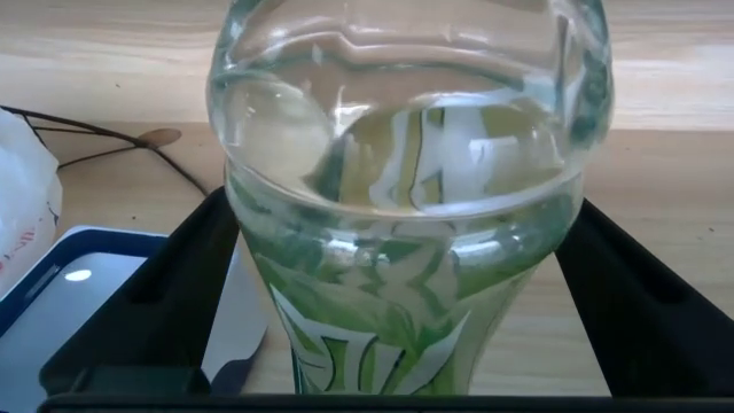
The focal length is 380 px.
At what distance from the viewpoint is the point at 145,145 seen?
39.3 cm

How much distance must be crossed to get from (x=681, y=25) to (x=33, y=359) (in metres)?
0.514

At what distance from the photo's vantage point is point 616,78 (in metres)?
0.380

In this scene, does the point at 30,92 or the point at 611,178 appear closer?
the point at 611,178

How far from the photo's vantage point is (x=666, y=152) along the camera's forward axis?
1.205 feet

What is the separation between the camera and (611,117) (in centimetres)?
40.2

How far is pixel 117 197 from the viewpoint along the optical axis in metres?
0.323

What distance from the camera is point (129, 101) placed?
42.9 cm

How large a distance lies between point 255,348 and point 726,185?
40.2 centimetres

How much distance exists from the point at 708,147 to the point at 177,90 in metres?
0.563

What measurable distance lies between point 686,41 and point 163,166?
20.28 inches

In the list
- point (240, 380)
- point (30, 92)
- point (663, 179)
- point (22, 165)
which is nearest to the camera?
point (240, 380)

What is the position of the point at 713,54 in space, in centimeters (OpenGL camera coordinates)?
(33.5, 14.6, -35.8)

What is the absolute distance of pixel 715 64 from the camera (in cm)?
36.3

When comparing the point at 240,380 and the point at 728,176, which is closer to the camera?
the point at 240,380

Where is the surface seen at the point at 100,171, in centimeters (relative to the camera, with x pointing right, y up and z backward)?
(-25.4, 3.4, -35.6)

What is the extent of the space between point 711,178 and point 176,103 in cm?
54.2

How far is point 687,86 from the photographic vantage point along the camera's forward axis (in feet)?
1.242

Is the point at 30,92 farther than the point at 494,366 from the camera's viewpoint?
Yes

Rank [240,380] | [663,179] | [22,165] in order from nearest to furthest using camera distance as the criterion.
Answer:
1. [240,380]
2. [22,165]
3. [663,179]

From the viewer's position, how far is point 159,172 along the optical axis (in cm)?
35.2

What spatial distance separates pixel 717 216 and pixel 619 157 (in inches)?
3.68

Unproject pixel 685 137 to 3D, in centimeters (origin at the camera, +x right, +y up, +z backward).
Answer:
(33.8, 7.4, -39.2)
